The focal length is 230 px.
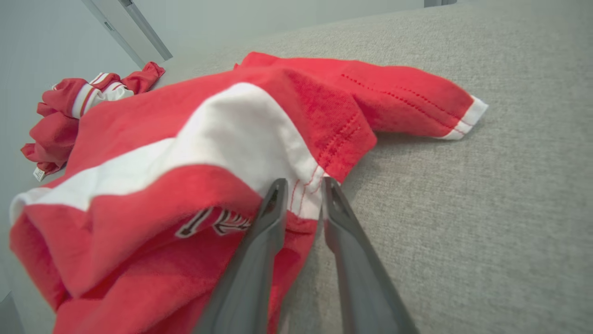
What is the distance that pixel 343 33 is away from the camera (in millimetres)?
248

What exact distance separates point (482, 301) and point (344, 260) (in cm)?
5.6

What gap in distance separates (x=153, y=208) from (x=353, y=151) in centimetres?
8.0

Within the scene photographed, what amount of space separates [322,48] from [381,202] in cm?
18.6

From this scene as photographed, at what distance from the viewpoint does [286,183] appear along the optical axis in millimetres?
87

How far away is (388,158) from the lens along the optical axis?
122mm

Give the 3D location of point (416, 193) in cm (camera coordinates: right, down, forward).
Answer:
(5.5, 1.3, 10.5)

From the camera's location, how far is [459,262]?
8.5cm

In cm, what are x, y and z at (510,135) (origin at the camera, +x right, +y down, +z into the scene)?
(10.2, -1.4, 10.6)

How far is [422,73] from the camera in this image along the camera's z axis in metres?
0.104

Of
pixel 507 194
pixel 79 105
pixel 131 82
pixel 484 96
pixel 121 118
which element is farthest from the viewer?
pixel 131 82

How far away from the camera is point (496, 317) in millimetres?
72

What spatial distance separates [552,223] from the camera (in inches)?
3.18

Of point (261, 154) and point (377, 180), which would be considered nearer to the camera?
point (261, 154)

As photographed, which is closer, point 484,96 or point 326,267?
point 326,267

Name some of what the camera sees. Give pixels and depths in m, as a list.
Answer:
- garment (185, 139): 0.066 m

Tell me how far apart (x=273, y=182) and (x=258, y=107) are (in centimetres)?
2.9

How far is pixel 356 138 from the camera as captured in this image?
10.3 centimetres
